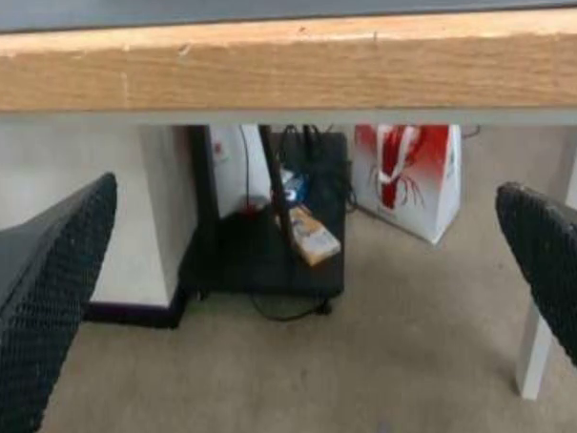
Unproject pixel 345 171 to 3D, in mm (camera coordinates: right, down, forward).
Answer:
(186, -111, 1518)

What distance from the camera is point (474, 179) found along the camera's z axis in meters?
1.569

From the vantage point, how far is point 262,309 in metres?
1.230

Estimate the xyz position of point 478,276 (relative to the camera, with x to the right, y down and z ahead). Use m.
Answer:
(0.506, 0.118, 1.271)

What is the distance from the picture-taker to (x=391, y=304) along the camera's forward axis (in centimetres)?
121.8

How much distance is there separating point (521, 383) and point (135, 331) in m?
0.905

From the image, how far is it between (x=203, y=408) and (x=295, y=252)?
0.380m

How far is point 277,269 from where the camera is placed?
47.29 inches

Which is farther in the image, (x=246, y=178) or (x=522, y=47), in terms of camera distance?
(x=246, y=178)

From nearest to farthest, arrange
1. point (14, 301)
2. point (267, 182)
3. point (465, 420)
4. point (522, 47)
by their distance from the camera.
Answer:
point (14, 301) → point (522, 47) → point (465, 420) → point (267, 182)

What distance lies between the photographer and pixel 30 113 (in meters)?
0.201

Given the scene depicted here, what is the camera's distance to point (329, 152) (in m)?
1.603

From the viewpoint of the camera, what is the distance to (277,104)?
18.5cm

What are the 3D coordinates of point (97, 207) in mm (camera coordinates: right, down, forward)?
(-44, -1, 105)

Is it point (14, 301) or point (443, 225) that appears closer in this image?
point (14, 301)

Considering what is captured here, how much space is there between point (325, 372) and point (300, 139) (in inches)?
29.49

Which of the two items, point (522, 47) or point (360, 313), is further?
point (360, 313)

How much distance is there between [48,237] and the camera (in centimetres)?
8.7

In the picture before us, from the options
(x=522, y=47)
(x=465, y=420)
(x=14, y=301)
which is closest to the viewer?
(x=14, y=301)

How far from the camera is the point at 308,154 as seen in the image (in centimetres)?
159.7

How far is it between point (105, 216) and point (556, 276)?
0.339ft

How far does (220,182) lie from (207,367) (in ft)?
1.191

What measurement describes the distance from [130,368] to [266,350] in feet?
1.082
